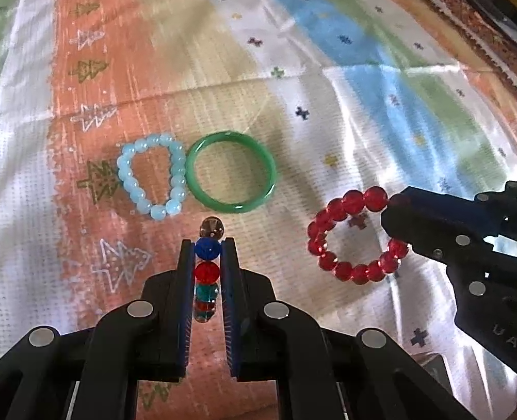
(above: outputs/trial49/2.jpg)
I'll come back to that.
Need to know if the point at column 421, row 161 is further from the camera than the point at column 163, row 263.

Yep

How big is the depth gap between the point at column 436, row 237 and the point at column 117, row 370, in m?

0.073 m

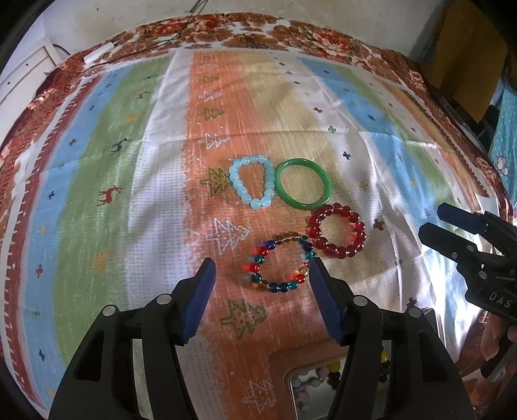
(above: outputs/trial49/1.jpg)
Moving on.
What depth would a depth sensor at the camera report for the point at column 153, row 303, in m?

0.069 m

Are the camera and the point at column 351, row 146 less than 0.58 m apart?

Yep

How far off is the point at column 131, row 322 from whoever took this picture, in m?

0.061 m

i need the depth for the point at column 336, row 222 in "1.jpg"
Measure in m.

0.218 m

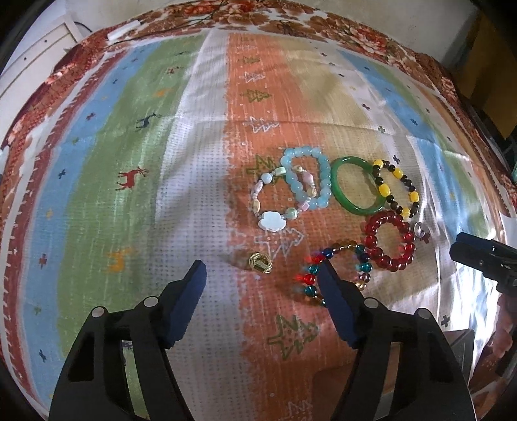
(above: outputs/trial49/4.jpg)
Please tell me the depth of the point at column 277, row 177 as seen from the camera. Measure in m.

0.188 m

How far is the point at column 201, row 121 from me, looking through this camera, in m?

0.207 m

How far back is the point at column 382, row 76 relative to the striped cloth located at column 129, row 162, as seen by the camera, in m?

0.209 m

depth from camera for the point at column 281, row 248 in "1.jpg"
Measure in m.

0.194 m

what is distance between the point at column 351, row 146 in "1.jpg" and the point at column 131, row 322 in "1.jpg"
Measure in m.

0.337 m

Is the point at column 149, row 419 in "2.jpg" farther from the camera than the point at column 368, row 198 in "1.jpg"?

Nope

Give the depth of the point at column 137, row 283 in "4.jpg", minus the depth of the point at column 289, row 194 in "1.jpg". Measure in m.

-0.099 m

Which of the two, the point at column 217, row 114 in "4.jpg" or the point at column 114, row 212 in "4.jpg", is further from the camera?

The point at column 217, row 114 in "4.jpg"

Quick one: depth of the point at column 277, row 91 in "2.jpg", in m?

0.299 m

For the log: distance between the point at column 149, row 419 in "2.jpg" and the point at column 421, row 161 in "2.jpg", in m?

0.337 m

